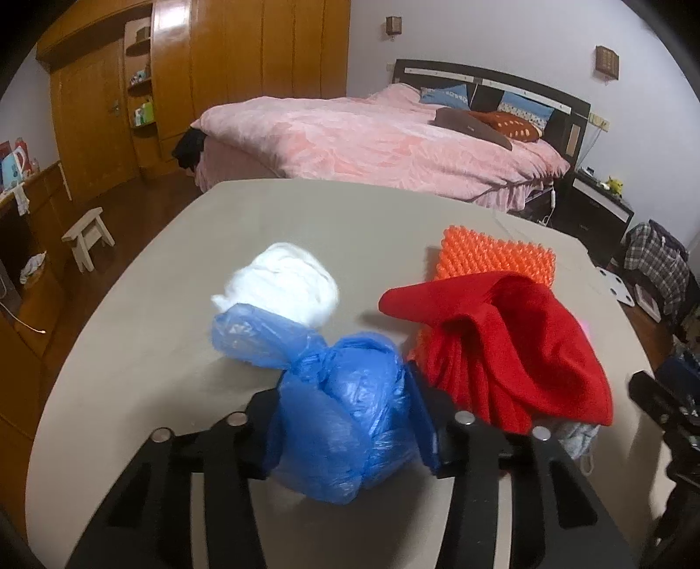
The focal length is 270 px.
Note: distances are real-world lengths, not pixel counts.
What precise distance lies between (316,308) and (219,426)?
0.086 m

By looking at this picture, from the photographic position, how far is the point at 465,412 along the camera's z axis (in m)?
0.077

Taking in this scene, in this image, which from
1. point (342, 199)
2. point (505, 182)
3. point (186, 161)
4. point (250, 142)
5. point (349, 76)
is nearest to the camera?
point (342, 199)

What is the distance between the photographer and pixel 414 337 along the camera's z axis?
0.556 feet

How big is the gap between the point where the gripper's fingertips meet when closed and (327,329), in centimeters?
4.6

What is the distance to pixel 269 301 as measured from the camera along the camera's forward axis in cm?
12.9

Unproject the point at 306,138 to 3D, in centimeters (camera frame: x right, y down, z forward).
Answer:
(-8.5, -31.0, 45.1)

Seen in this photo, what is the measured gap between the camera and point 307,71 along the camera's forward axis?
224.1 cm

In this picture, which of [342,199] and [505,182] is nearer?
[342,199]

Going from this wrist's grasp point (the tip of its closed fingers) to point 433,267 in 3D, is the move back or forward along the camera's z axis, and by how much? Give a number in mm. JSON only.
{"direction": "forward", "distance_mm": 91}

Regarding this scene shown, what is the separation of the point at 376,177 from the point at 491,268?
1.103 feet

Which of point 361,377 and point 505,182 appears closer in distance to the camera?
point 361,377

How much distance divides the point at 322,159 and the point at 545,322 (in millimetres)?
439

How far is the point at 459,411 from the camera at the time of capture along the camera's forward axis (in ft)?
0.261

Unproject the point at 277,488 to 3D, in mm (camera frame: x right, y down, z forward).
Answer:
(-35, 91, 101)

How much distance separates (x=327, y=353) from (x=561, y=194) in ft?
6.393

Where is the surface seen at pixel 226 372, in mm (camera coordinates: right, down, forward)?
(-74, 44, 144)

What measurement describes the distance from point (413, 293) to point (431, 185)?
46.4 centimetres

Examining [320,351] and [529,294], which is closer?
[320,351]

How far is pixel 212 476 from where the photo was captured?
0.160 ft

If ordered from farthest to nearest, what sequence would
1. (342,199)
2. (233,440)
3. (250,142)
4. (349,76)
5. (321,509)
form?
(349,76) > (250,142) > (342,199) > (321,509) > (233,440)

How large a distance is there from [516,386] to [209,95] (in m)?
3.047

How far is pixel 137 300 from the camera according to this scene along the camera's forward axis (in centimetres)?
18.0

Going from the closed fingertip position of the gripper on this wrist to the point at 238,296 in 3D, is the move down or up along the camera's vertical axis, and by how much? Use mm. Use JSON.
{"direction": "up", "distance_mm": 36}

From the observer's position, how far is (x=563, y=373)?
9.9 centimetres

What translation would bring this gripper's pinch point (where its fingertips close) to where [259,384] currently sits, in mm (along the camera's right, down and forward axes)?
(-51, 15, 10)

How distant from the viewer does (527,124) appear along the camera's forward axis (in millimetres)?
1171
